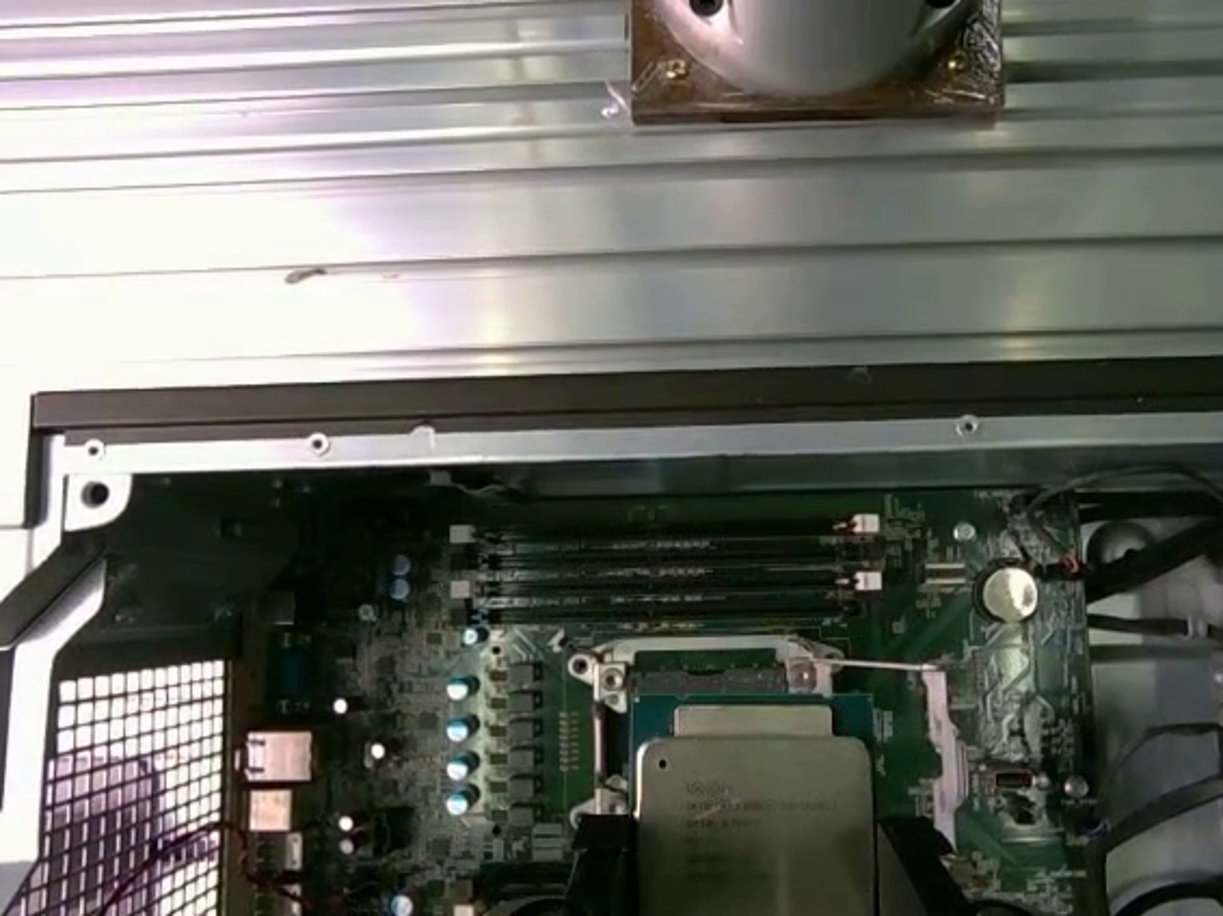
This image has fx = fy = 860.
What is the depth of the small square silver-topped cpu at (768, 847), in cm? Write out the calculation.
Actual size ≈ 3.9 cm
Edge pixels: (640, 847), (871, 847)
Size in pixels = 871 - 640 = 231 px
Depth = focal length × actual size / size in pixels = 860 × 3.9 / 231 = 14.5 cm
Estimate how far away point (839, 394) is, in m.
0.18
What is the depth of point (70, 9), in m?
0.39
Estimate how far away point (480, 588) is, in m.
0.32
